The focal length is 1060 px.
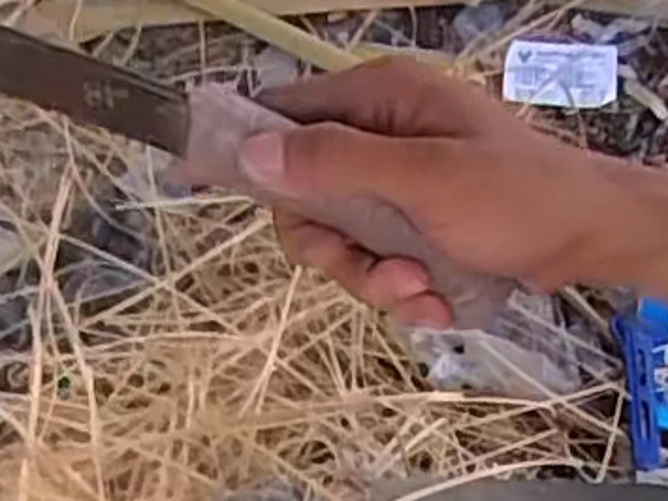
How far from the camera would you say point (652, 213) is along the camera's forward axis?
0.379 meters

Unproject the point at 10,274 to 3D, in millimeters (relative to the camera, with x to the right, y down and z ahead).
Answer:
(-263, 22, 921)

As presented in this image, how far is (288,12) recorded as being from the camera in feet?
3.504

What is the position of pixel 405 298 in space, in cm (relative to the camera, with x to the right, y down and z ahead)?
(2.6, 1.7, 37.5)

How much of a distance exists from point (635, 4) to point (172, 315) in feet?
1.794

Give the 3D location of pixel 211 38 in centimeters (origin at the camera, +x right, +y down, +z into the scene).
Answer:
(-11.5, -20.3, 108.5)

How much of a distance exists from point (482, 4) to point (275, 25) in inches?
7.89

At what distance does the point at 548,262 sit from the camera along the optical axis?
1.210ft

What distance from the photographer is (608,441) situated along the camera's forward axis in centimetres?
74.8

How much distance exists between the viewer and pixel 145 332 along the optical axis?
2.626 ft

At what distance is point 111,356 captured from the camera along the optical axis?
756 millimetres

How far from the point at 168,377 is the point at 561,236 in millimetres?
453

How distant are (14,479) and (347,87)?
0.430 m

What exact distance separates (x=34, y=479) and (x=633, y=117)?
607mm

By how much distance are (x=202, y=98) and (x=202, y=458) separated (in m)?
0.379

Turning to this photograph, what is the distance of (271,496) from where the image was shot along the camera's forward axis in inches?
20.51

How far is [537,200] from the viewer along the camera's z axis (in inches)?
14.00

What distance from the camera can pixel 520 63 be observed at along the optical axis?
3.288 ft
